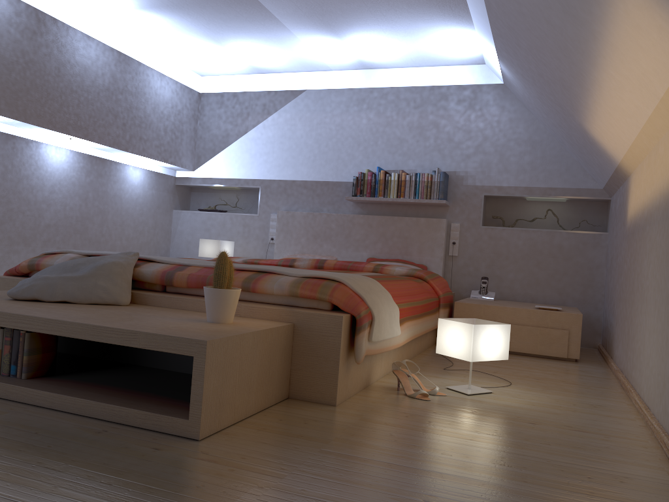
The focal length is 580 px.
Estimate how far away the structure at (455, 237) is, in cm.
514.8
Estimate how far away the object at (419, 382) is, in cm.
267.4
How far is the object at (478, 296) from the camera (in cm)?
484.0
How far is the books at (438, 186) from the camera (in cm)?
511.1
